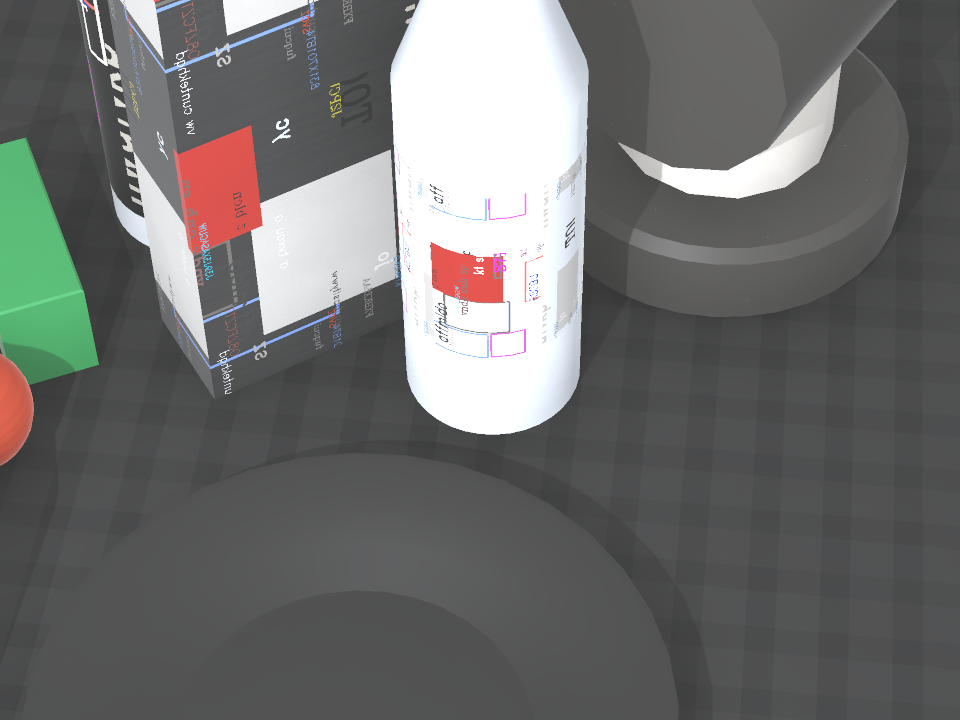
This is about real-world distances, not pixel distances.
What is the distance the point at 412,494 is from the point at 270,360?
0.082 meters

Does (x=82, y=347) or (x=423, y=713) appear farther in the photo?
(x=82, y=347)

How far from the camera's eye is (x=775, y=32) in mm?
747

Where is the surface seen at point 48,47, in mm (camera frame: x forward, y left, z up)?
(951, 168, 122)

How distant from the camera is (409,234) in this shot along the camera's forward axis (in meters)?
0.769

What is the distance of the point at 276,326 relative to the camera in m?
0.824

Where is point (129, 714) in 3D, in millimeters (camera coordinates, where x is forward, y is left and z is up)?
(744, 107, -108)

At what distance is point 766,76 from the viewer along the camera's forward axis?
29.90 inches

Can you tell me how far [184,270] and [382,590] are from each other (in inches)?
4.86

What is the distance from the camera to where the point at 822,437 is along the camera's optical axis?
2.695ft

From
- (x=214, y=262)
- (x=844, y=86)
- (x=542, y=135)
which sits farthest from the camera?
(x=844, y=86)

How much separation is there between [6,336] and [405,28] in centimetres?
17.6

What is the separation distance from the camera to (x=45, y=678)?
29.10 inches

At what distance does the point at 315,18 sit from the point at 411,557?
0.175 metres

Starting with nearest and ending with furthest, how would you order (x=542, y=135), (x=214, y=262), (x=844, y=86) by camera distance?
(x=542, y=135), (x=214, y=262), (x=844, y=86)

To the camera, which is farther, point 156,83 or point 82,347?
point 82,347

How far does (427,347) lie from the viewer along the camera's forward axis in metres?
0.803

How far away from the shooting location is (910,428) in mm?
823

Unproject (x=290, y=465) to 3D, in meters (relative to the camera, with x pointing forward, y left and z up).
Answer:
(0.790, 0.061, -0.034)

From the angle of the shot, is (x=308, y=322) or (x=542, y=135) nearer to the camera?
(x=542, y=135)

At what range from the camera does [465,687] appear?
2.476 feet

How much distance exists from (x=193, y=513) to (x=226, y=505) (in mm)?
11

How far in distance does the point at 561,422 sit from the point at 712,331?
67 mm
